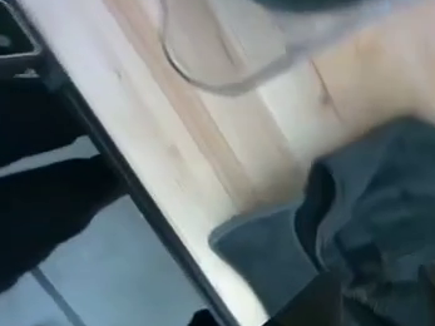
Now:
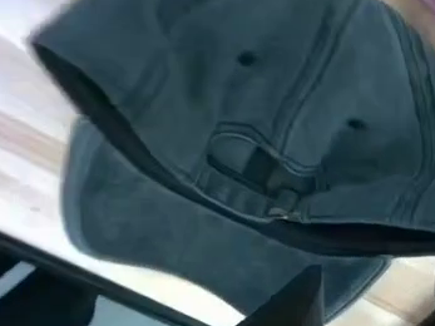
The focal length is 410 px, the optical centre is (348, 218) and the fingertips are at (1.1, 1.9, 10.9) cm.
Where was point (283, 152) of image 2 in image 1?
[393, 261]
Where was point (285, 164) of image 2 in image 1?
[386, 266]
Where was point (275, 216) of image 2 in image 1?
[358, 290]
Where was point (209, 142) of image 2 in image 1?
[348, 224]
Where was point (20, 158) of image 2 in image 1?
[198, 149]
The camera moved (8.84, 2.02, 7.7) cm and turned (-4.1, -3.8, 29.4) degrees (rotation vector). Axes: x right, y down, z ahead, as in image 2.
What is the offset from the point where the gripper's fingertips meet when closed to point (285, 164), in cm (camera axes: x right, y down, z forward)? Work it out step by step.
Match in image 1: (386, 266)
Lens distortion: small
Corrected for the turn = (386, 266) rotated by (4.1, 3.8, -29.4) degrees = (424, 206)
Parallax in x = 424 - 285 = 139 px
Pixels from centre = 424 - 348 = 76 px
Depth = (focal length * move right - pixels from centre * move ahead) / parallax = (410 * 8.84 - 76 * 7.7) / 139 = (3624.4 - 585.2) / 139 = 3039.2 / 139 = 21.9 cm
Right of the camera = (x - centre x) * depth / focal length = (285 - 348) * 21.9 / 410 = -3.4 cm
Down from the camera = (y - centre y) * depth / focal length = (164 - 218) * 21.9 / 410 = -2.9 cm
From the fingertips = (right, down, depth) - fingertips = (-3.4, -2.9, 21.9) - (1.1, 1.9, 10.9) = (-4.5, -4.8, 11.0) cm
Between the fingers? no
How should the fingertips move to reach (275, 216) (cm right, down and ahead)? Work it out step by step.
Match in image 1: (358, 290)
Lens distortion: small
Corrected for the turn = (358, 290) rotated by (4.1, 3.8, -29.4) degrees = (411, 241)
Parallax in x = 411 - 275 = 136 px
Pixels from centre = 411 - 348 = 63 px
Depth = (focal length * move right - pixels from centre * move ahead) / parallax = (410 * 8.84 - 63 * 7.7) / 136 = (3624.4 - 485.1) / 136 = 3139.3 / 136 = 23.1 cm
Right of the camera = (x - centre x) * depth / focal length = (275 - 348) * 23.1 / 410 = -4.1 cm
Down from the camera = (y - centre y) * depth / focal length = (216 - 218) * 23.1 / 410 = -0.1 cm
From the fingertips = (right, down, depth) - fingertips = (-4.1, -0.1, 23.1) - (1.1, 1.9, 10.9) = (-5.2, -2.0, 12.2) cm
Between the fingers? no
